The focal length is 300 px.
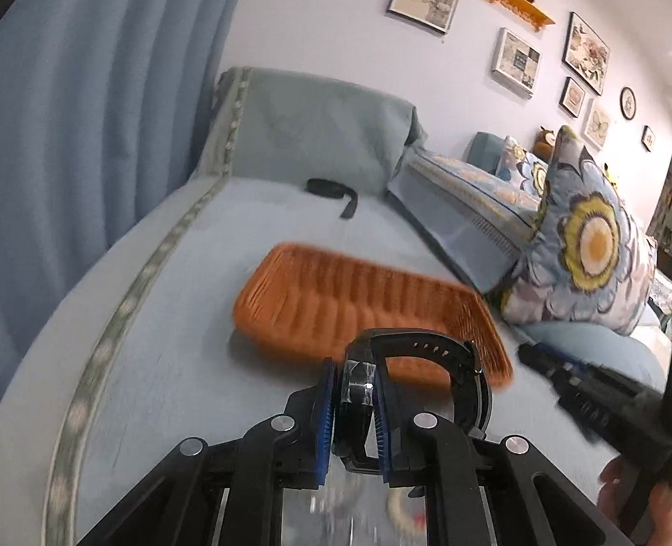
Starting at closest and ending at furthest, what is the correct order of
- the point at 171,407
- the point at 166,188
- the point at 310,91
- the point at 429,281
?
the point at 171,407
the point at 429,281
the point at 166,188
the point at 310,91

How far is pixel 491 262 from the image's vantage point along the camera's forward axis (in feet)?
1.88

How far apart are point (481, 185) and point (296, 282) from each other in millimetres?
608

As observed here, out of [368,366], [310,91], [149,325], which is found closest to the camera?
[368,366]

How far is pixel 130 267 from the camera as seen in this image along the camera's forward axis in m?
0.39

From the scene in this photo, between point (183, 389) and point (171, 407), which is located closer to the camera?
point (171, 407)

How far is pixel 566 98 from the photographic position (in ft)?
3.81

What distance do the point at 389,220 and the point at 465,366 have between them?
0.81 meters

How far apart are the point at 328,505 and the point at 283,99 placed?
1176mm

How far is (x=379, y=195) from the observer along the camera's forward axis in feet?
3.77

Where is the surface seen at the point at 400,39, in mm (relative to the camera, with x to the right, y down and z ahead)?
(268, -1066, 1018)

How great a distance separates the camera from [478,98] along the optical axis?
1190 millimetres

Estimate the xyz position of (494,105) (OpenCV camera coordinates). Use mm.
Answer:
(802, -889, 1213)

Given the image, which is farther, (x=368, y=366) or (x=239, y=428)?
(x=239, y=428)

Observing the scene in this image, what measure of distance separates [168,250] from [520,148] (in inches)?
55.18

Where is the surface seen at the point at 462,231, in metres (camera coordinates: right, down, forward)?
(0.312, -0.107, 0.688)

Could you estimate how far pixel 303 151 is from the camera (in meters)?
1.05

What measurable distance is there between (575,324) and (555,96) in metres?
1.62

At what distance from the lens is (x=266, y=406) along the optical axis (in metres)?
0.25

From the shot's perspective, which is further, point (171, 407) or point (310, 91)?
point (310, 91)

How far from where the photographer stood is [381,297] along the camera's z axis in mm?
407

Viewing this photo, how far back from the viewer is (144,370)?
245 mm

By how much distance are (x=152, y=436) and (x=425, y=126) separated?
1.47 metres
